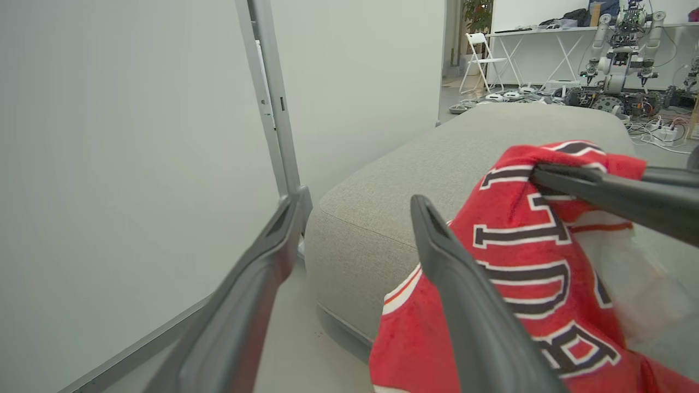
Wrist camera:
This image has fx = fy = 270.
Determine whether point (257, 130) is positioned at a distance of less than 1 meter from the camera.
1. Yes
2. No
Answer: 1
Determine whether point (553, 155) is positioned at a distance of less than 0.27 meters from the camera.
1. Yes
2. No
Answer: 1
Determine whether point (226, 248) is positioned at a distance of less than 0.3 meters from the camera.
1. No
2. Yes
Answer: 1
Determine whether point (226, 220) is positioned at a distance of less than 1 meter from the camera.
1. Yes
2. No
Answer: 1
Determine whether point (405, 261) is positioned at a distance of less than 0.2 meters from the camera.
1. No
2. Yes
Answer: 1
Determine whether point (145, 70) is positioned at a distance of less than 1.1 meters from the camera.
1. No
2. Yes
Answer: 2
